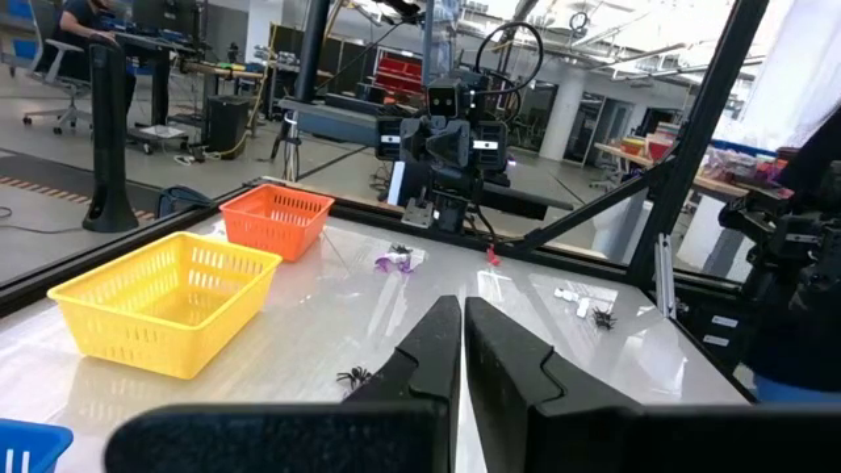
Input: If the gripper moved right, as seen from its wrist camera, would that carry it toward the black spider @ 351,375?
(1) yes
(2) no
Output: 2
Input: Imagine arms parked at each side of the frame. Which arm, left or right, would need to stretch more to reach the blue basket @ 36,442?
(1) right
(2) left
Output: 1
